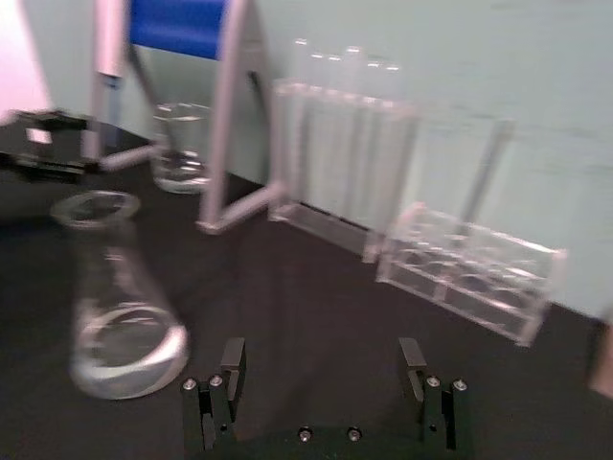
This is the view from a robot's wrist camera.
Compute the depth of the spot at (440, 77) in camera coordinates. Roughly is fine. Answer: Its depth is about 395 millimeters.
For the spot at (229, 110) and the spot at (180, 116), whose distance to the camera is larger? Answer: That's the spot at (180, 116).
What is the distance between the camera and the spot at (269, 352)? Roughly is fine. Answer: That's 334 millimeters.
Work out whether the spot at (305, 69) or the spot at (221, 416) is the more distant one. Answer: The spot at (305, 69), by depth.
